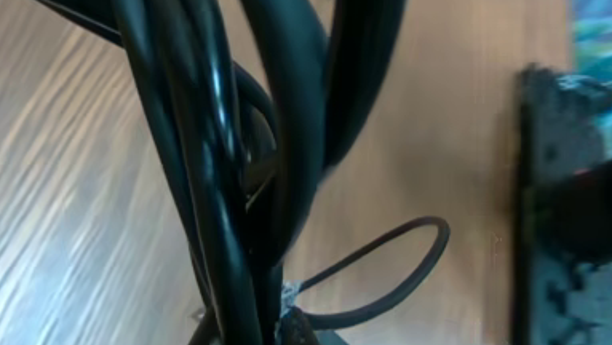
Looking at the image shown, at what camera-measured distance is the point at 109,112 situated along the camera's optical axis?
347 millimetres

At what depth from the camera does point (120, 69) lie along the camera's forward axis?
14.24 inches

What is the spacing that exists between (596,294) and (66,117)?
384 mm

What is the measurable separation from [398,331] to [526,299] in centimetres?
9.4

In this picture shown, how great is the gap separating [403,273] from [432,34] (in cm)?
22.1

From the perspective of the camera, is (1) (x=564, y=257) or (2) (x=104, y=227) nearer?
(2) (x=104, y=227)

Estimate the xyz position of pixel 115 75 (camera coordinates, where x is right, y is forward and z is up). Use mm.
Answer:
(-136, 358, 69)

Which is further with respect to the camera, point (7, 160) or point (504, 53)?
point (504, 53)

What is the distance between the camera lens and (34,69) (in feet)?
1.120

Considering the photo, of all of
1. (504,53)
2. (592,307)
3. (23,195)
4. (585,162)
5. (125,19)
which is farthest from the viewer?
(504,53)

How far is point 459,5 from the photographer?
0.493 m

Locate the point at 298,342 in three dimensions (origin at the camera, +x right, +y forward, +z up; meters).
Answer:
(-0.001, 0.077, -0.025)

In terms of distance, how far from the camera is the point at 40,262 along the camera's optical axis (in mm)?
300

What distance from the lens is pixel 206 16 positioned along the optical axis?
74mm

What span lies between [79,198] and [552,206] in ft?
1.072

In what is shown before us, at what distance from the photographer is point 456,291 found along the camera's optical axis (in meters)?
0.381

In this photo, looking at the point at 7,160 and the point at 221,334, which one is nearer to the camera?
the point at 221,334

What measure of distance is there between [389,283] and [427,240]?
0.153 feet

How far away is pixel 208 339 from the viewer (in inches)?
3.03

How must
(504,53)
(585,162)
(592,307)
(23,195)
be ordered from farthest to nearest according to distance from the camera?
(504,53) → (585,162) → (592,307) → (23,195)

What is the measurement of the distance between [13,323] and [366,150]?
261mm

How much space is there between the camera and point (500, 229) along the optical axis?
1.354 ft

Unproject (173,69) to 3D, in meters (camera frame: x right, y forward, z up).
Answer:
(-0.019, 0.072, 0.015)
